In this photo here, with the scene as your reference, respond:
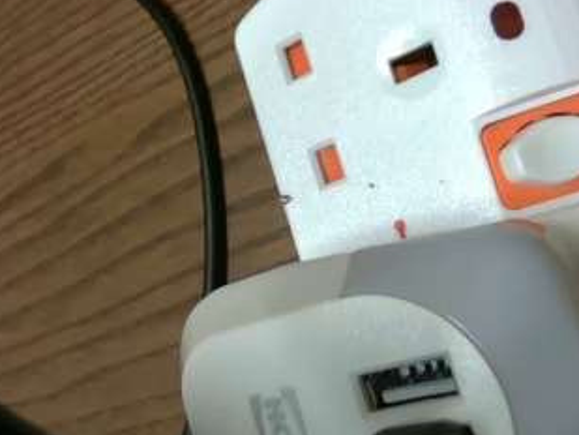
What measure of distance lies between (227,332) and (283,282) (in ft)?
0.038

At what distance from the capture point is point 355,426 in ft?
0.271

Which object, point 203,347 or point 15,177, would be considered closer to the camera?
point 203,347

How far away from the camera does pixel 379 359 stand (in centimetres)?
8.0

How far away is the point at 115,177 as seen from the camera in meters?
0.186

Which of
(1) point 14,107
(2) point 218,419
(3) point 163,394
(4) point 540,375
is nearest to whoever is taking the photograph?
(4) point 540,375

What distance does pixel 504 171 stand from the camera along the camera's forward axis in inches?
4.04

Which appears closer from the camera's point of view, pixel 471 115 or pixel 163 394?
pixel 471 115

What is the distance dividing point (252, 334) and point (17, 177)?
0.489 ft

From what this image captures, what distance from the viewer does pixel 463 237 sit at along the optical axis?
82 mm

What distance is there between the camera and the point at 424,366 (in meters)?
0.077

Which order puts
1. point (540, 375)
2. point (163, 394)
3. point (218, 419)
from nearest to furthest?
point (540, 375), point (218, 419), point (163, 394)

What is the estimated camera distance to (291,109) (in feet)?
0.407

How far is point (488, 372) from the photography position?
0.073m

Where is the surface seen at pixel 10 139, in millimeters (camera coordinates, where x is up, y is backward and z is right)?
(26, -210, -94)

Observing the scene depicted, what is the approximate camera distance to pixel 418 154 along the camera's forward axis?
0.110 metres

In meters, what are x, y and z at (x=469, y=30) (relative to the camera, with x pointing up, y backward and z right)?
(0.032, -0.105, 0.031)

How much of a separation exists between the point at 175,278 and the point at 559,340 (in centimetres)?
12.2

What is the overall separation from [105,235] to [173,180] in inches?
1.26

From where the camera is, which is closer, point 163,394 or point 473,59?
point 473,59

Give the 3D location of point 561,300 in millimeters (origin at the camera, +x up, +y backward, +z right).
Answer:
(-10, -74, 34)

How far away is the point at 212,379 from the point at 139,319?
9.4 cm
